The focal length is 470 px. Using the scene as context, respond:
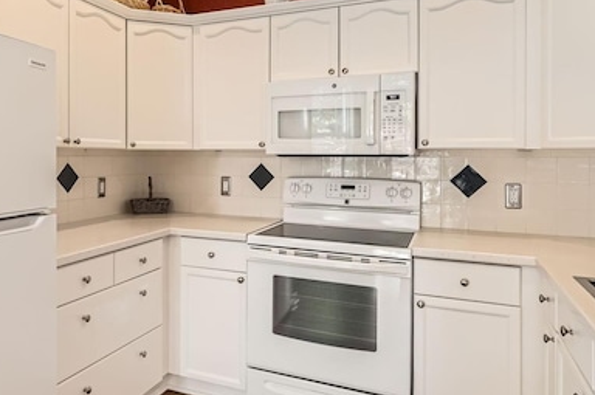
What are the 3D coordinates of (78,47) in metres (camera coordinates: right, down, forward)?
(-1.09, -0.75, 2.15)

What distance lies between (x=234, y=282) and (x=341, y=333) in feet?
1.90

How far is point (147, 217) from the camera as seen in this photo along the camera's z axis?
9.38ft

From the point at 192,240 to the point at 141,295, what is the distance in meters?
0.39

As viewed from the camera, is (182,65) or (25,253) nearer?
(25,253)

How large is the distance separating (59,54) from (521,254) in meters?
2.18

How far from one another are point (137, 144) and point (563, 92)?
82.5 inches

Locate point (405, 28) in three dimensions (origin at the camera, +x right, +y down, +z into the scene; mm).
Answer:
(523, -848, 2393)

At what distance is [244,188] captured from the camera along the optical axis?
3.01 meters

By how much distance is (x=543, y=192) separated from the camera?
2559 millimetres

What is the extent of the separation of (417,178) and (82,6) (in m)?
1.98

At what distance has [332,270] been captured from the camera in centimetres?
225

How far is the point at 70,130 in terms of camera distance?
83.5 inches

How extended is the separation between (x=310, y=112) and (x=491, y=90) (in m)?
0.85

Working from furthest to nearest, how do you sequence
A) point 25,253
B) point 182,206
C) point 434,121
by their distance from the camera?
1. point 182,206
2. point 434,121
3. point 25,253

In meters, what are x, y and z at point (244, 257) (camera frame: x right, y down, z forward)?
(-0.29, 0.30, 2.43)

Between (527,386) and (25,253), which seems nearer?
(25,253)

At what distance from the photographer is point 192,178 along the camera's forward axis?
311cm

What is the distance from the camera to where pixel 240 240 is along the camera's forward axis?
2422 mm

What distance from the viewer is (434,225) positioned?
2690mm

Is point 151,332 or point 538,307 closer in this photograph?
point 538,307

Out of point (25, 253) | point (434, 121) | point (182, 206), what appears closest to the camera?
point (25, 253)

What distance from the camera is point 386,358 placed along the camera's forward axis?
2212 millimetres
